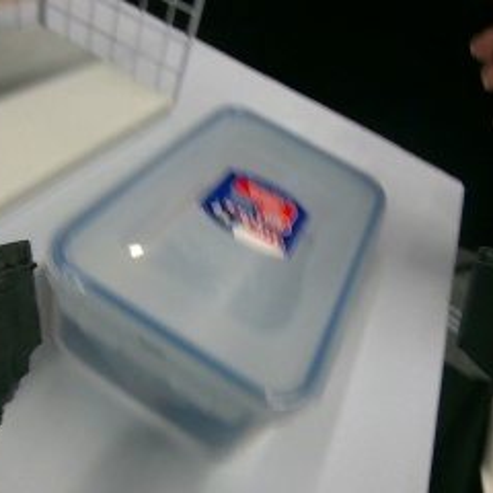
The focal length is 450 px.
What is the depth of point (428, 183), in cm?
45.2
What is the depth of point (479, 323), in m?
0.083
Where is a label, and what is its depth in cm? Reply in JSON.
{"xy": [251, 208], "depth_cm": 22.7}
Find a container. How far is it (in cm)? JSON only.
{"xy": [206, 268], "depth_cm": 19.4}
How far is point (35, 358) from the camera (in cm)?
21.6
